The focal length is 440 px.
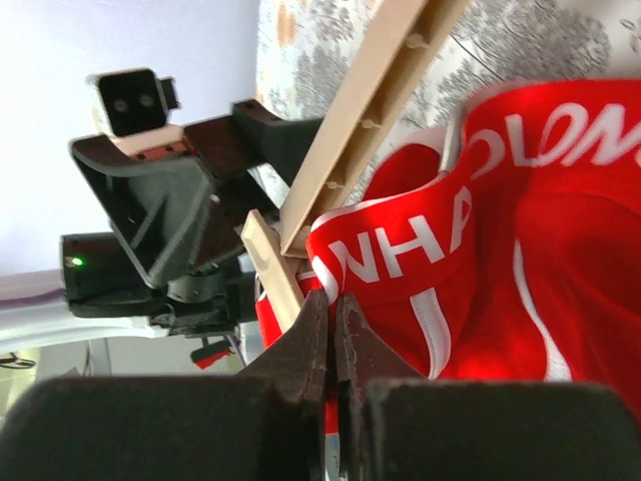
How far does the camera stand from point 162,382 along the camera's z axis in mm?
34

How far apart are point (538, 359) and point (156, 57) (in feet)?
2.067

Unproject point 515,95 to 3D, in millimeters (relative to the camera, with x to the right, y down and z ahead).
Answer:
(65, -48, 142)

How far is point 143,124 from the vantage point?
308 millimetres

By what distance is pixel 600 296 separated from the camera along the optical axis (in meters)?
0.132

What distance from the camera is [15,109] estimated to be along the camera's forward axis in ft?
1.997

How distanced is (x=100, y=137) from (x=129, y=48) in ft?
1.355

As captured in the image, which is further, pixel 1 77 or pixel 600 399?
pixel 1 77

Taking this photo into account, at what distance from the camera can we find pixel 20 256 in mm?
752

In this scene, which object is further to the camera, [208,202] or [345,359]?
[208,202]

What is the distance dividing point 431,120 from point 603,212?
11.6cm

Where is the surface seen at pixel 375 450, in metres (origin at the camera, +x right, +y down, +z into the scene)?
(0.004, 0.015, 0.031)

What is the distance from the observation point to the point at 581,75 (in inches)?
5.62

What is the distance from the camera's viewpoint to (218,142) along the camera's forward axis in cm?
29.9

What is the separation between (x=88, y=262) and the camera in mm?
304

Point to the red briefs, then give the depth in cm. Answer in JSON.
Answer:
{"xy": [609, 251], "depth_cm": 13.1}

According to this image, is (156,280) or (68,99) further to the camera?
(68,99)

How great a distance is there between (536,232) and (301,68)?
13.23 inches
